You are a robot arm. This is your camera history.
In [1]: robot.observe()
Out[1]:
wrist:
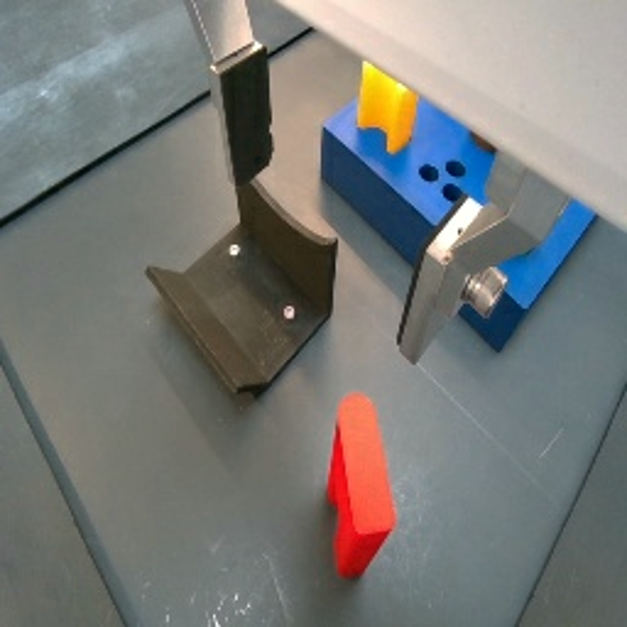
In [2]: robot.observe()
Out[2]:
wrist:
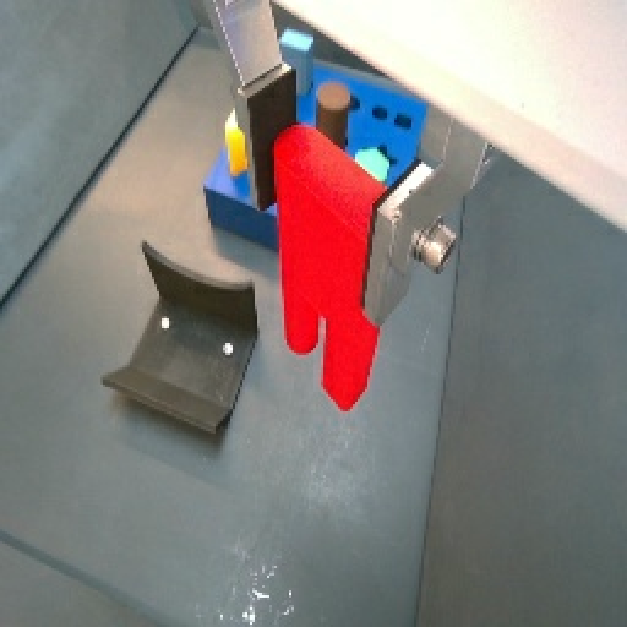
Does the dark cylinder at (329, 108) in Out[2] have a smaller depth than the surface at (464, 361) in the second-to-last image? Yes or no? No.
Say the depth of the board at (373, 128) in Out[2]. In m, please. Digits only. 0.505
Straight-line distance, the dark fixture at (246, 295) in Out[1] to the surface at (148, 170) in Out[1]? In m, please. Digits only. 0.181
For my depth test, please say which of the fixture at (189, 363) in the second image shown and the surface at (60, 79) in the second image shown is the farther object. surface at (60, 79) in the second image shown
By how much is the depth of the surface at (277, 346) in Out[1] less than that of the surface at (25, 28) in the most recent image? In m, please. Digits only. 0.166
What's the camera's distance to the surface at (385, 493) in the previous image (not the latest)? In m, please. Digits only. 0.179
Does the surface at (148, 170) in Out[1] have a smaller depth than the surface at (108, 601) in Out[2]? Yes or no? No.
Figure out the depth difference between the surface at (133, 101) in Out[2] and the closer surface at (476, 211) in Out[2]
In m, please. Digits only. 0.084
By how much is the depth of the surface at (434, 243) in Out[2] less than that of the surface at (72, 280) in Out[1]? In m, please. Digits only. 0.248
